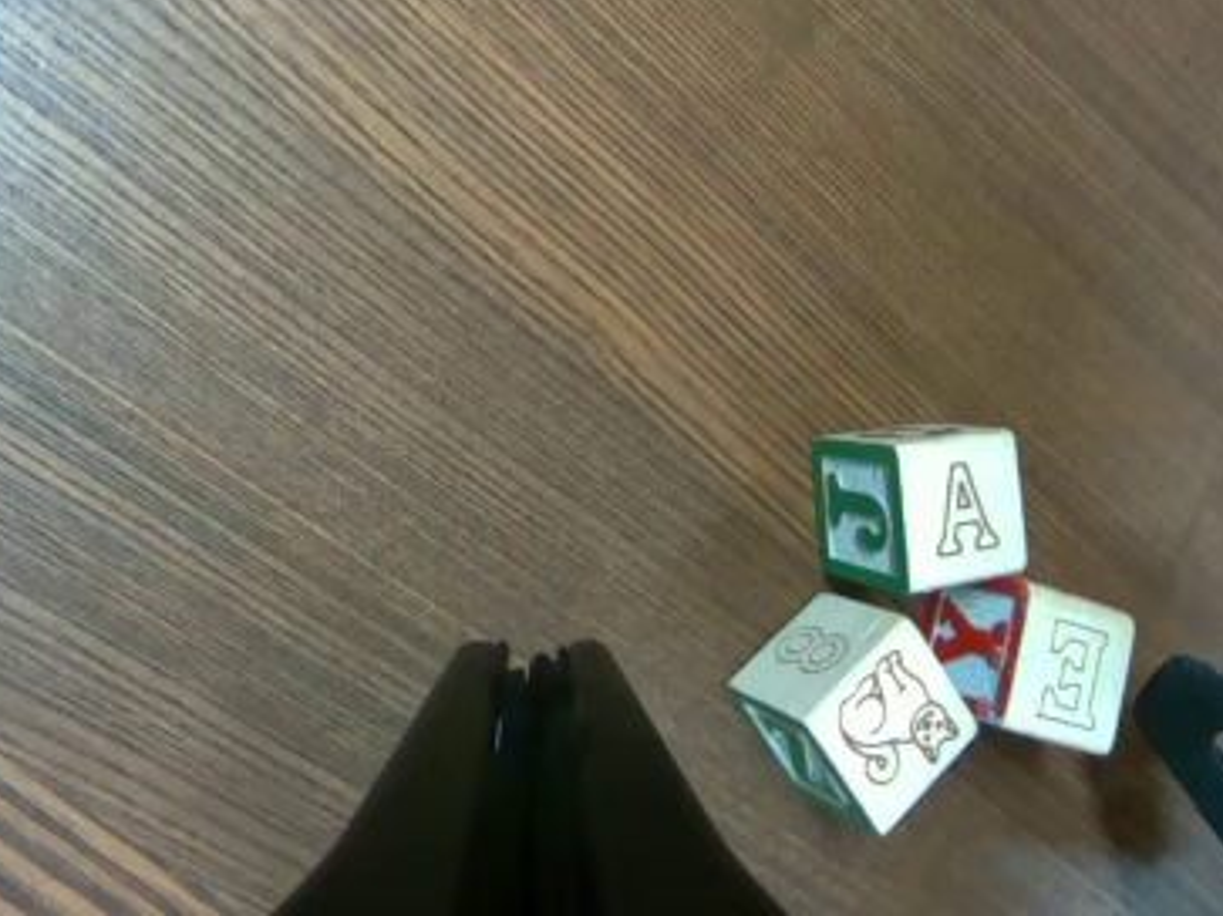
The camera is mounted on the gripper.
would the lettered cube at (921, 483) be more than 0.98 inches across
Answer yes or no. Yes
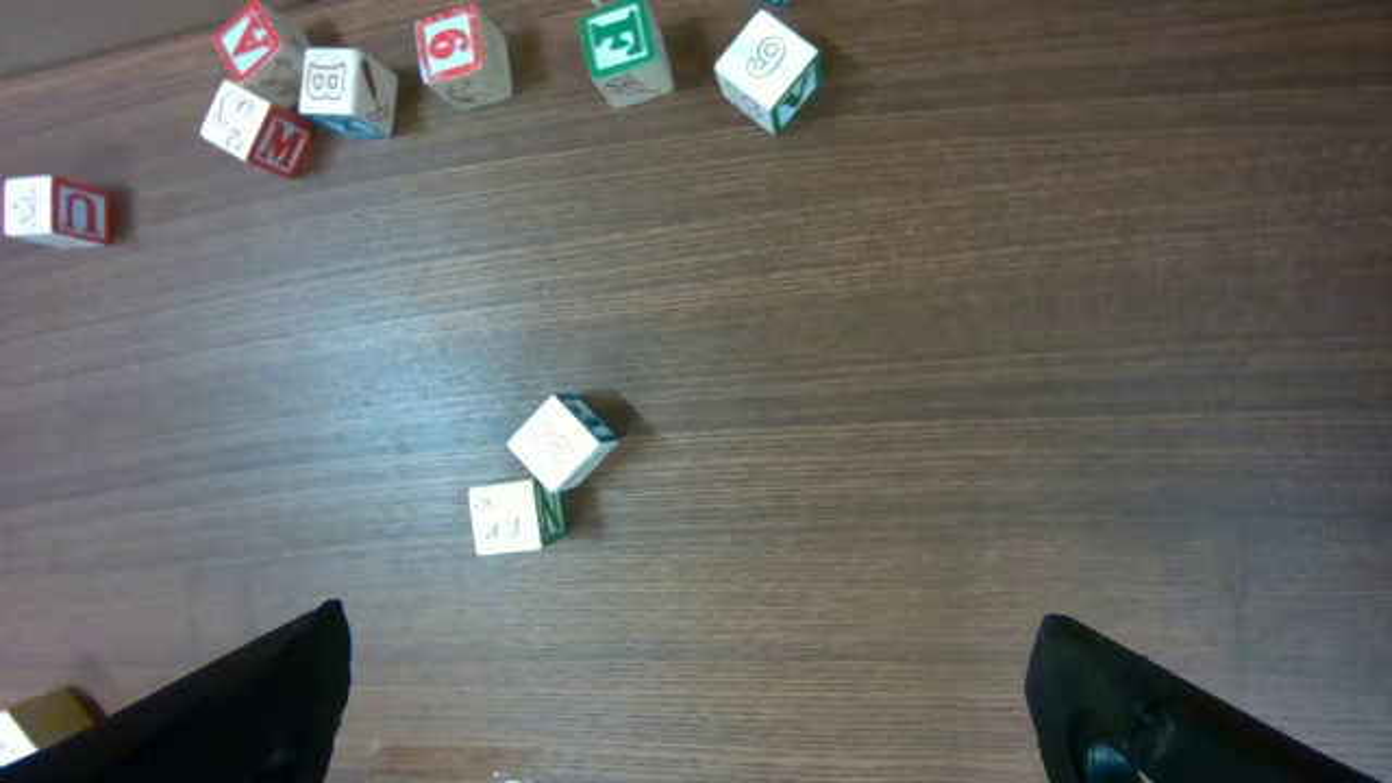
would the green-and-white cube at (514, 510) be more than 2.9 inches across
Answer yes or no. No
